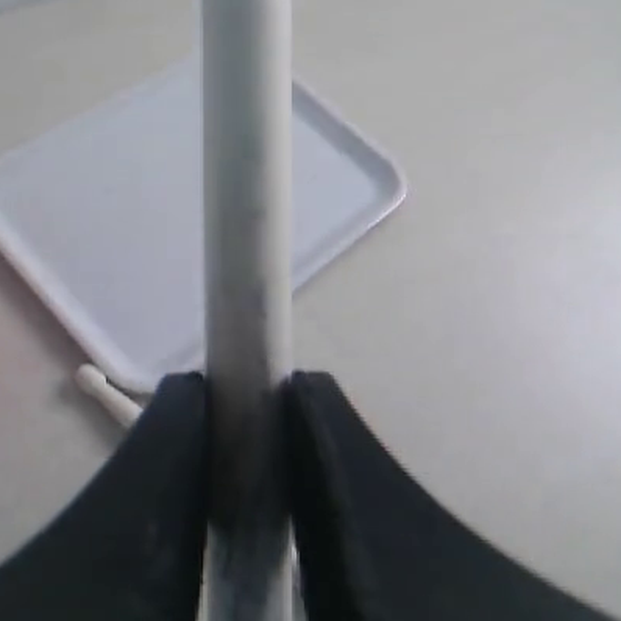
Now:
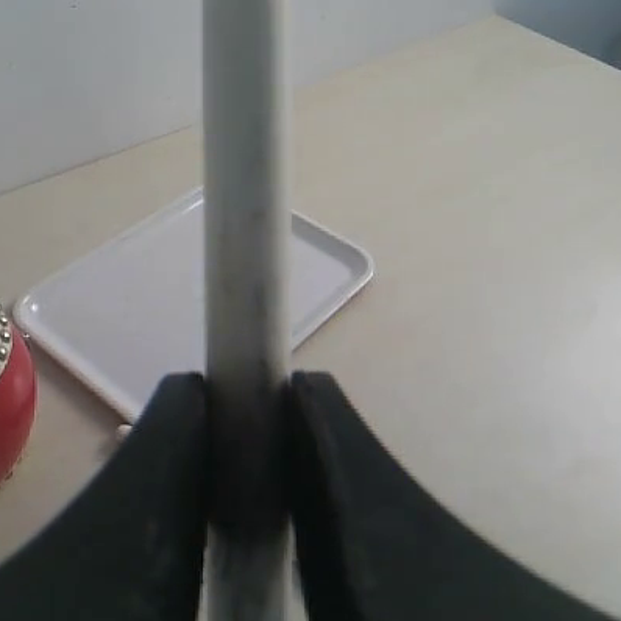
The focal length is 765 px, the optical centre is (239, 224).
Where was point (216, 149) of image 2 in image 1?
moved
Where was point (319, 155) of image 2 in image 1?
[354, 25]
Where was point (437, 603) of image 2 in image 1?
on the gripper
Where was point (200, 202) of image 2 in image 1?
[205, 71]
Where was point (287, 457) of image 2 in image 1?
on the gripper
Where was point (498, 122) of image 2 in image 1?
[571, 9]
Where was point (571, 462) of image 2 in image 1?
[600, 463]
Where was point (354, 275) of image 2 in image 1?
[381, 195]
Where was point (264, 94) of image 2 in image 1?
moved
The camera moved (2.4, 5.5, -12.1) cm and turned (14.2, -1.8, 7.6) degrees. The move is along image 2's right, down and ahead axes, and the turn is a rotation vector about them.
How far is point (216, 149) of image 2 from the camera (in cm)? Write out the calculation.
In image 1: it moved, so can't triangulate
Depth by eye ≈ 10.9 cm
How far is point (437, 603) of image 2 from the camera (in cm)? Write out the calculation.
In image 1: it moves with the camera, so can't triangulate
Depth by eye ≈ 6.2 cm
